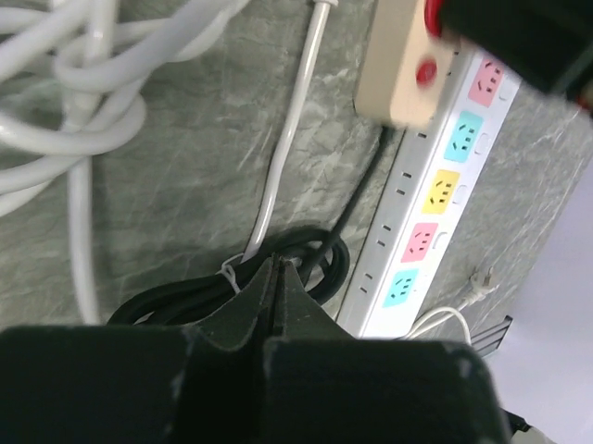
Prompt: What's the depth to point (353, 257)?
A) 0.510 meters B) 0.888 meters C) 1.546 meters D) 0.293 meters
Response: D

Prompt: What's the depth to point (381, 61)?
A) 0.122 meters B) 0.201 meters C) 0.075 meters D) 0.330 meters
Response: B

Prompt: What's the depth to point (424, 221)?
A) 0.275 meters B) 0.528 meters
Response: A

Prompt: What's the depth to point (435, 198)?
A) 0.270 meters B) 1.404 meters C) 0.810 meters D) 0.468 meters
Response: A

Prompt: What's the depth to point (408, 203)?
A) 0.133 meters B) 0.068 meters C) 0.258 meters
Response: C

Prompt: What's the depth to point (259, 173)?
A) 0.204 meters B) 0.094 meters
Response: A

